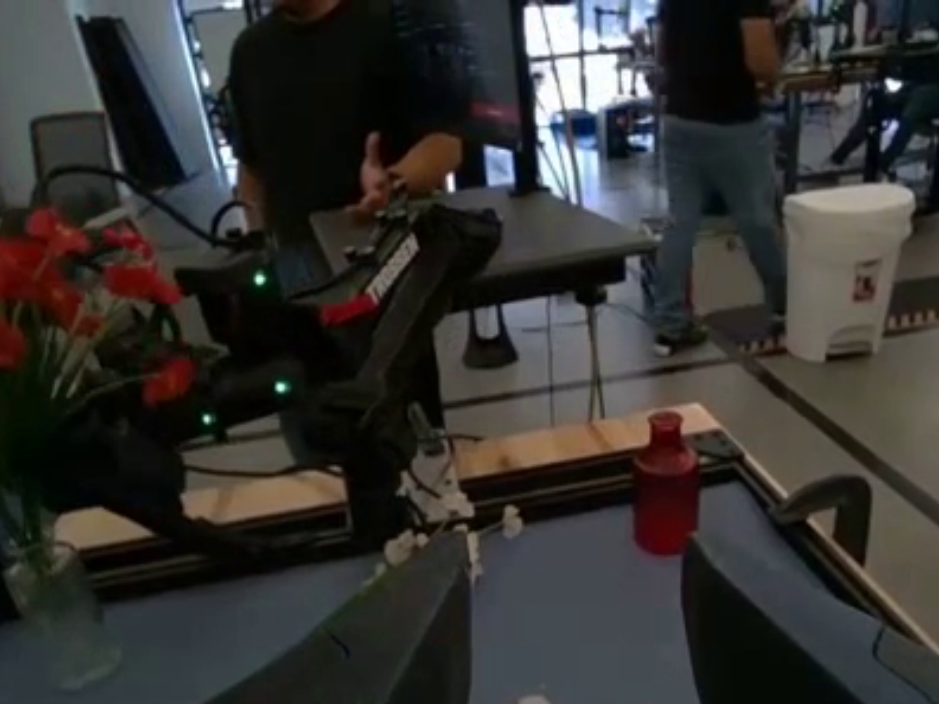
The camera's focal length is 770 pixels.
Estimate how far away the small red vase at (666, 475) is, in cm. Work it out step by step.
Actual size ≈ 12.9 cm
Endpoints: (666, 413), (666, 555)
Size in pixels = 555 − 413 = 142 px
Distance from the camera = focal length × actual size / size in pixels = 770 × 12.9 / 142 = 70.0 cm
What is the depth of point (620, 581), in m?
0.671
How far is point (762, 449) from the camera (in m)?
2.501
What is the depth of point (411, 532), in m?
0.746
